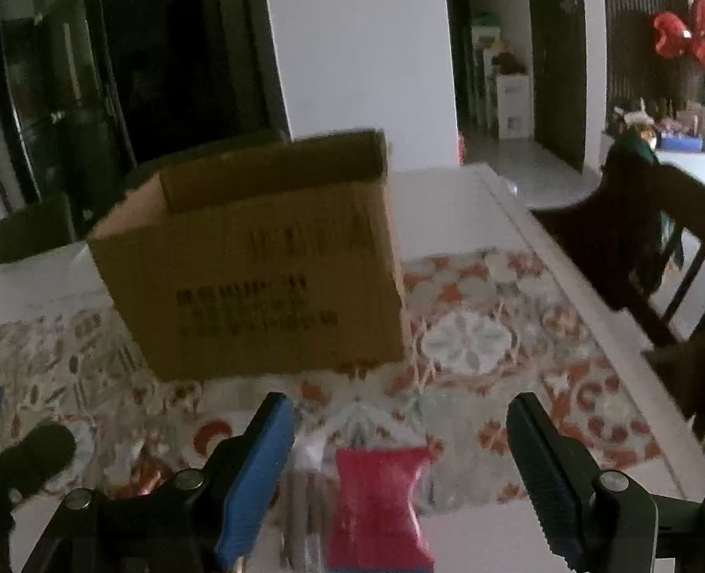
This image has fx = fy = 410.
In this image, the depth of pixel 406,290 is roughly 0.399 m.
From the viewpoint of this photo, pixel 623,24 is 1.604 m away.
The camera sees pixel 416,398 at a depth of 0.285 m.
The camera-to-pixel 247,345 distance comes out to 0.311 m.
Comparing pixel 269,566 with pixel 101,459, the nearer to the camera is pixel 269,566.
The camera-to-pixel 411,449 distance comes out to 0.229 m.
